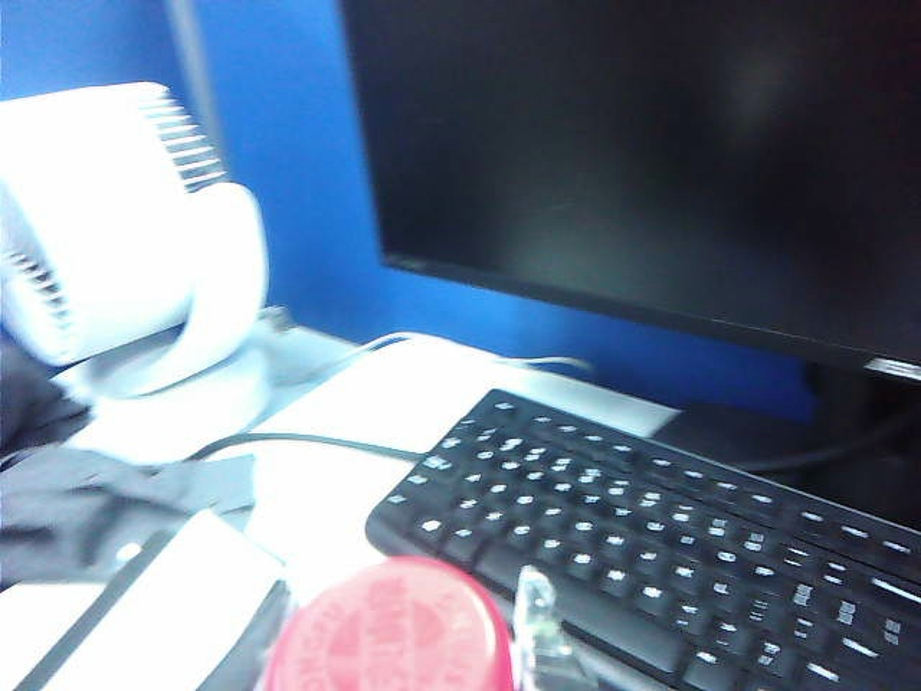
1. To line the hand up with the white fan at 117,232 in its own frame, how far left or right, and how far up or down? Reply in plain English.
It's 24 centimetres left and 9 centimetres down in the gripper's frame.
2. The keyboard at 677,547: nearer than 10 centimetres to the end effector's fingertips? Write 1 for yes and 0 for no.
0
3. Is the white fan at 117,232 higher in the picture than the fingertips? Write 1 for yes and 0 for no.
1.
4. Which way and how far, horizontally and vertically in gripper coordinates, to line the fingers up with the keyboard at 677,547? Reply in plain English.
Aligning the claw with the keyboard at 677,547 in the end effector's frame takes 11 centimetres right and 19 centimetres down.
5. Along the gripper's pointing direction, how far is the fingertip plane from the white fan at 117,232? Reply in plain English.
Around 36 centimetres forward.
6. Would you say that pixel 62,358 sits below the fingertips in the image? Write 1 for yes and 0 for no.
0.
